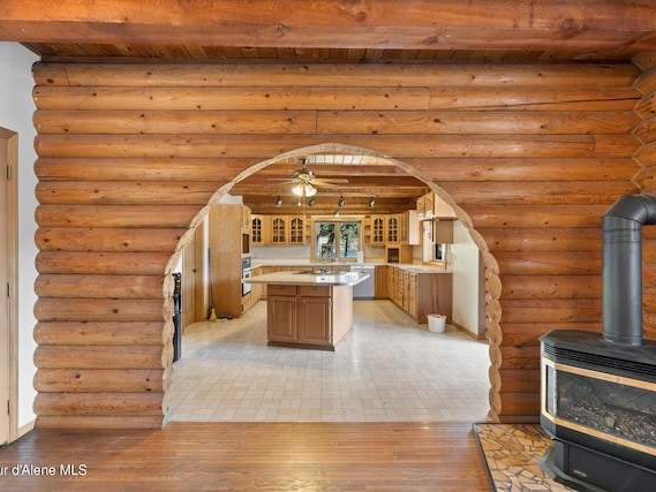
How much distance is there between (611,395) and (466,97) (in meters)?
2.29

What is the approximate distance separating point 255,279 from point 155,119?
8.60ft

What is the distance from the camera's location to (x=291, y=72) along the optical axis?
2.85 meters

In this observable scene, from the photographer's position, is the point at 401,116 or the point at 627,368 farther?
the point at 401,116

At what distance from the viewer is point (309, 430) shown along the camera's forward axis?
2851 millimetres

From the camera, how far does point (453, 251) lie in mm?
6623

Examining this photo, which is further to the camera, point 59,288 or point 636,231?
point 59,288

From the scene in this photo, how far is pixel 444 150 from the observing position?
112 inches

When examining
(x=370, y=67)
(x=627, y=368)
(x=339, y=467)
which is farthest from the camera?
(x=370, y=67)

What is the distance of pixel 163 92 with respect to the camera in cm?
287

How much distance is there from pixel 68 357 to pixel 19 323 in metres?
0.44

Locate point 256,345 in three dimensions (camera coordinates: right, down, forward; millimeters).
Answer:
(-1046, 1461, 5305)

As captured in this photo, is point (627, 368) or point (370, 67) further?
point (370, 67)

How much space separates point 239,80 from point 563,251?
2911 mm

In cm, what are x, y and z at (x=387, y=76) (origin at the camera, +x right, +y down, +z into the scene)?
(48, -135, 285)

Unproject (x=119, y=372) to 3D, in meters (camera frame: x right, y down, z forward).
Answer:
(-1.66, 1.01, 2.91)

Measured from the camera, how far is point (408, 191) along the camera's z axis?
26.6 ft

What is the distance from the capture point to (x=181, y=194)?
2882mm

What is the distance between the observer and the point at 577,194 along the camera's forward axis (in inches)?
110

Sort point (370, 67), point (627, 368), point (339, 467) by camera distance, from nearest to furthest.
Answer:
point (627, 368), point (339, 467), point (370, 67)

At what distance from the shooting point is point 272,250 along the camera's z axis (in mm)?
10339

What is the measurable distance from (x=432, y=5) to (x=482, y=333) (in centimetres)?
482

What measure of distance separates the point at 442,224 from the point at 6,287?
236 inches
